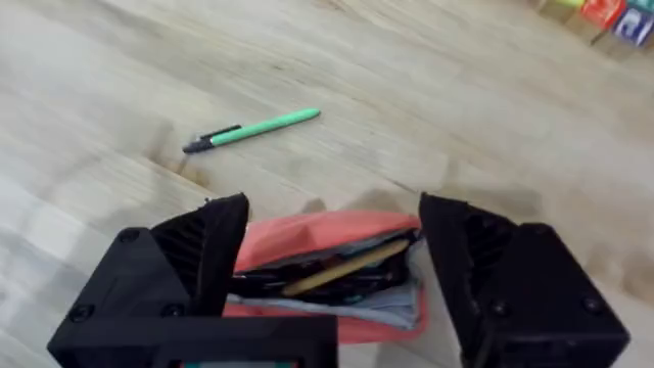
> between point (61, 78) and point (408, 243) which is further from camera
Point (61, 78).
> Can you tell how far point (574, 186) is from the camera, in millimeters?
Roughly 349 millimetres.
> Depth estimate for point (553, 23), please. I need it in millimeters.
Roughly 365 millimetres.
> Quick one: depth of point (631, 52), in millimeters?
Roughly 354 millimetres.
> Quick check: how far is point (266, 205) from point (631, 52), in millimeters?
Roughly 380 millimetres.
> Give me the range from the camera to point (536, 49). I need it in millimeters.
Roughly 364 millimetres.
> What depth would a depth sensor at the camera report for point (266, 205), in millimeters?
Roughly 377 millimetres.
